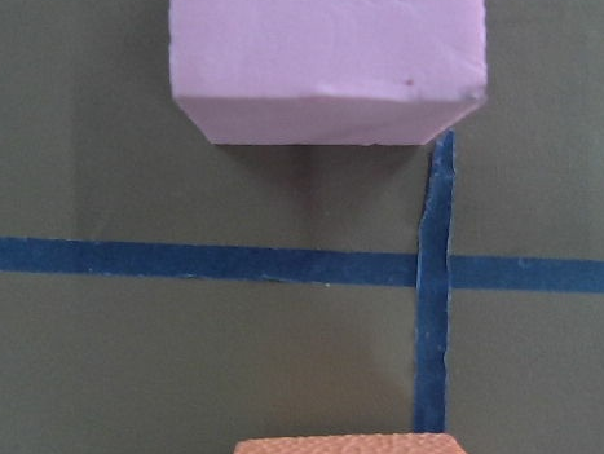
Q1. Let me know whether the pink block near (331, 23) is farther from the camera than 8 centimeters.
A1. yes

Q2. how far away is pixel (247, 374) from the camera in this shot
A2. 17.6 centimeters

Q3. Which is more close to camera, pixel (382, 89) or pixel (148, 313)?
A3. pixel (382, 89)

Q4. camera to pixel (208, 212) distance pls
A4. 17.6 centimeters

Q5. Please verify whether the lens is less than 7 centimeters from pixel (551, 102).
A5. no

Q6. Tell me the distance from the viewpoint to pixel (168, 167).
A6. 17.6 centimeters

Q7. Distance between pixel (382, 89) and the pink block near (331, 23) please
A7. 1.6 centimeters

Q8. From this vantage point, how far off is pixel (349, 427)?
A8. 17.6 centimeters

